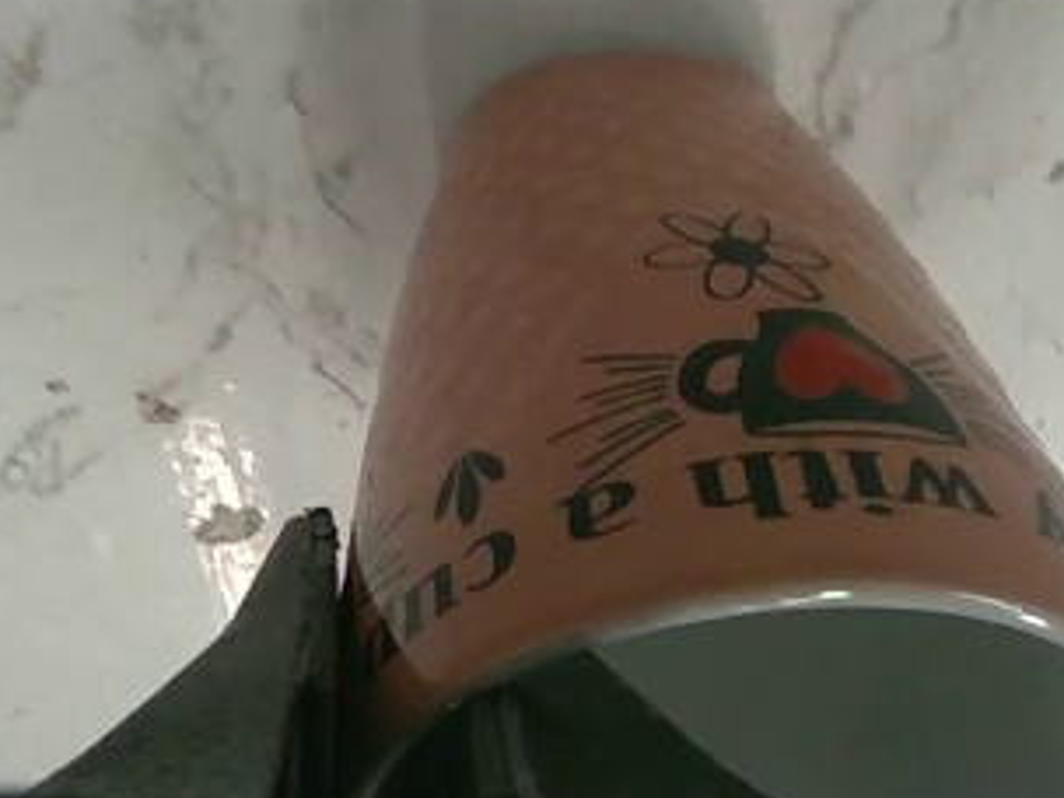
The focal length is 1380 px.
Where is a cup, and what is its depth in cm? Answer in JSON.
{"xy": [691, 439], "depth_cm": 9.9}
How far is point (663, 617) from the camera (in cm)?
9.0
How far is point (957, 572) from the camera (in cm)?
9.2
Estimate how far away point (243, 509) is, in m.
0.21
